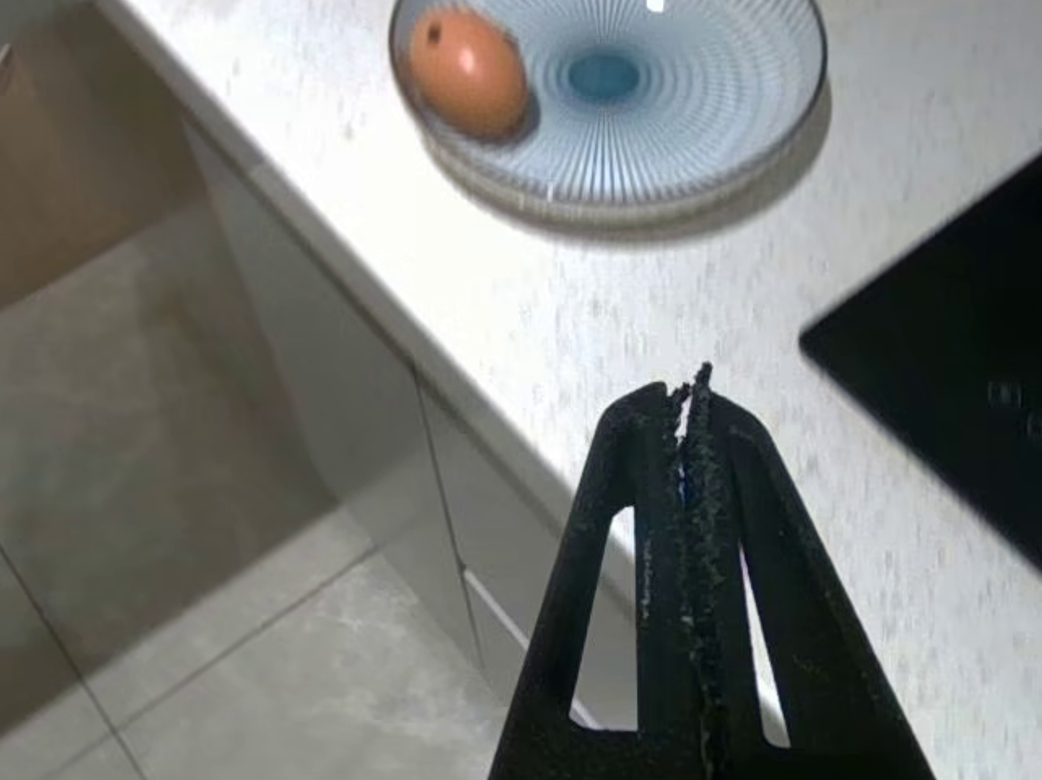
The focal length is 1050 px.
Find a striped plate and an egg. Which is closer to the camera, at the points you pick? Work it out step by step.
Striped plate: at (654, 7), depth: about 46.9 cm
Egg: at (465, 69), depth: about 40.5 cm
Compare the depths: 40.5 < 46.9
Closer to the camera: egg
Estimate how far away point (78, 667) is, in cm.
119.9
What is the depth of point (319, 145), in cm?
44.4
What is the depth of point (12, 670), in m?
1.20
